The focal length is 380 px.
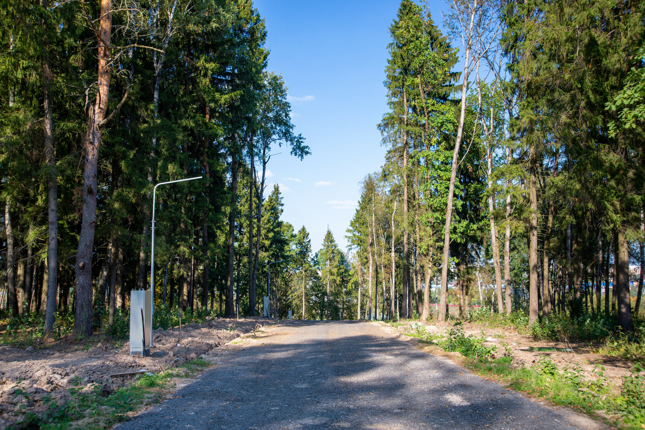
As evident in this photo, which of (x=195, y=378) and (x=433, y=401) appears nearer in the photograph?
(x=433, y=401)

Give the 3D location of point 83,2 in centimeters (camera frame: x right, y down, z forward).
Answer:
(-918, -814, 1443)

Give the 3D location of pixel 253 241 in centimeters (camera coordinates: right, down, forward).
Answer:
(-790, 301, 4338)

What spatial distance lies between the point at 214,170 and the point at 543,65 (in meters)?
18.4

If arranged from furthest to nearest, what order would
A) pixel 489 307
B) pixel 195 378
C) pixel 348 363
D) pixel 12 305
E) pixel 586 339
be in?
pixel 489 307, pixel 12 305, pixel 586 339, pixel 348 363, pixel 195 378

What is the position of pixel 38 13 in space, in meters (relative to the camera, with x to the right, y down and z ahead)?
(-9.72, -6.92, 12.89)

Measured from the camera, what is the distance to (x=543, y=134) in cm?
1510

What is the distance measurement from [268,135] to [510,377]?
79.8ft

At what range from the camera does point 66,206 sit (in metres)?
17.0

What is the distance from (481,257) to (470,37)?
2057 cm

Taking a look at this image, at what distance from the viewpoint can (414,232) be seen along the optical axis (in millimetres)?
26391

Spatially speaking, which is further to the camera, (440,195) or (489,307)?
(489,307)

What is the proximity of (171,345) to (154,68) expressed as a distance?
13.8 metres

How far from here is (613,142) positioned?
12961 millimetres

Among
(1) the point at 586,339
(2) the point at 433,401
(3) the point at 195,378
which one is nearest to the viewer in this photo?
(2) the point at 433,401

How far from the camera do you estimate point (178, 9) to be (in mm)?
18000

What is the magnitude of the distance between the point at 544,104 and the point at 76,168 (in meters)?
18.9

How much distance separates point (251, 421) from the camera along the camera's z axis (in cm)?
604

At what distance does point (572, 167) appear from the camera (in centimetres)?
1512

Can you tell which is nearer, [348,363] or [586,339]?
[348,363]

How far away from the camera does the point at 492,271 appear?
2920cm

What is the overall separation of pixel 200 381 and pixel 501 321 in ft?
55.5

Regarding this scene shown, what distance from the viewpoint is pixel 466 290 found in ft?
93.6
